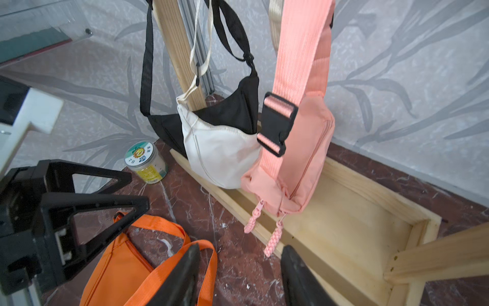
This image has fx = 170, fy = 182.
**Question:** L/R offset to the small jar from the tips? (Unit: m)
**Answer:** Left by 0.238 meters.

**Question:** How far away along the pointing direction is the small jar from the gripper fingertips? (Unit: m)
**Answer:** 0.320 meters.

